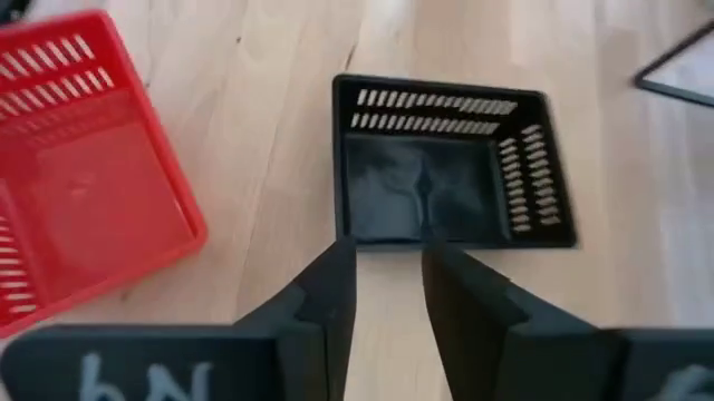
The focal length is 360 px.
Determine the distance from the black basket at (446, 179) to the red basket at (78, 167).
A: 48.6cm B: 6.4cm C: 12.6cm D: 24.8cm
D
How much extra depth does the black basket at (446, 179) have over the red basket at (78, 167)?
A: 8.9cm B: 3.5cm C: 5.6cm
C
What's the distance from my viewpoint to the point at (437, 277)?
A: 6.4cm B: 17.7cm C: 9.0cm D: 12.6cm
C
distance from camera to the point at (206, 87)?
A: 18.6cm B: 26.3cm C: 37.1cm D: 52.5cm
B
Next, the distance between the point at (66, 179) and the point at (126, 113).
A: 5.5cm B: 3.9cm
A
